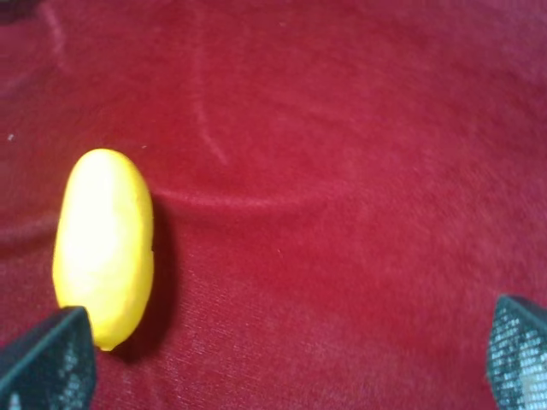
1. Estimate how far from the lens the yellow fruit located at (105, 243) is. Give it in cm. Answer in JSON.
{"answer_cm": 30.0}
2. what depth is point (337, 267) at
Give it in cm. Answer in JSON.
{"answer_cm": 38.0}
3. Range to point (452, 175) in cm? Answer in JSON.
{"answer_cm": 41.3}
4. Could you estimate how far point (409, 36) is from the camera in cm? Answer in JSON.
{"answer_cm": 44.0}
